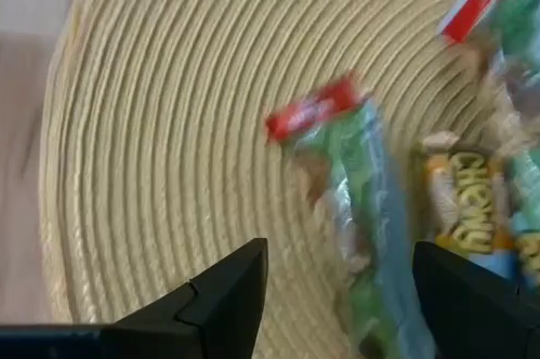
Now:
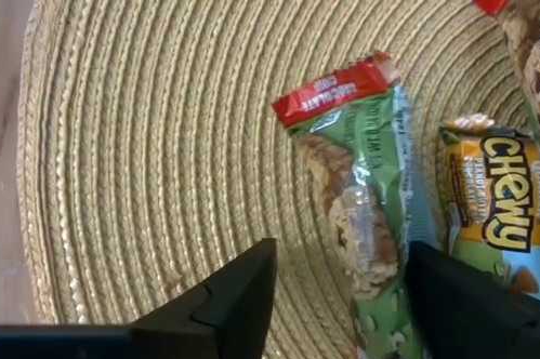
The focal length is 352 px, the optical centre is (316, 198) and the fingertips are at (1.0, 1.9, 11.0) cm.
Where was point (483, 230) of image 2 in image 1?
[452, 235]
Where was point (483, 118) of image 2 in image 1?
[450, 135]
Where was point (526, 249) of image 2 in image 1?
[490, 251]
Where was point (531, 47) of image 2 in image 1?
[488, 73]
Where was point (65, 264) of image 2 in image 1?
[79, 269]
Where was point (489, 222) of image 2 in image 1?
[457, 227]
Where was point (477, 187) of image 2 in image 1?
[446, 196]
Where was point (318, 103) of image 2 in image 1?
[303, 117]
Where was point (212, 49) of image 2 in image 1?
[210, 77]
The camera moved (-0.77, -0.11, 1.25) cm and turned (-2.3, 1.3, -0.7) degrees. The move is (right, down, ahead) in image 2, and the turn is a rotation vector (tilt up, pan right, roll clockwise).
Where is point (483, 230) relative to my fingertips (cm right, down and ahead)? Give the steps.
Same point in image 1: (452, 235)
Lens distortion: small
Corrected for the turn = (452, 235) rotated by (2.3, -1.3, 0.7) degrees = (442, 222)
Parallax in x = 442 - 483 = -41 px
Pixels from centre = 442 - 316 = 126 px
Depth = (focal length * move right - pixels from centre * move ahead) / parallax = (352 * (-0.77) - 126 * 1.25) / (-41) = (-271.04 - 157.5) / (-41) = -428.54 / (-41) = 10.5 cm
Right of the camera = (x - centre x) * depth / focal length = (483 - 316) * 10.5 / 352 = 5.0 cm
Down from the camera = (y - centre y) * depth / focal length = (230 - 198) * 10.5 / 352 = 1.0 cm
From the fingertips = (right, down, depth) - fingertips = (5.0, 1.0, 10.5) - (1.0, 1.9, 11.0) = (4.0, -0.9, -0.5) cm
Between the fingers? maybe
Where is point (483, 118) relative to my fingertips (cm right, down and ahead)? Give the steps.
Same point in image 1: (450, 135)
Lens distortion: small
Corrected for the turn = (450, 135) rotated by (2.3, -1.3, 0.7) degrees = (443, 122)
Parallax in x = 443 - 483 = -40 px
Pixels from centre = 443 - 316 = 127 px
Depth = (focal length * move right - pixels from centre * move ahead) / parallax = (352 * (-0.77) - 127 * 1.25) / (-40) = (-271.04 - 158.75) / (-40) = -429.79 / (-40) = 10.7 cm
Right of the camera = (x - centre x) * depth / focal length = (483 - 316) * 10.7 / 352 = 5.1 cm
Down from the camera = (y - centre y) * depth / focal length = (118 - 198) * 10.7 / 352 = -2.4 cm
From the fingertips = (right, down, depth) - fingertips = (5.1, -2.4, 10.7) - (1.0, 1.9, 11.0) = (4.1, -4.3, -0.3) cm
Between the fingers? no
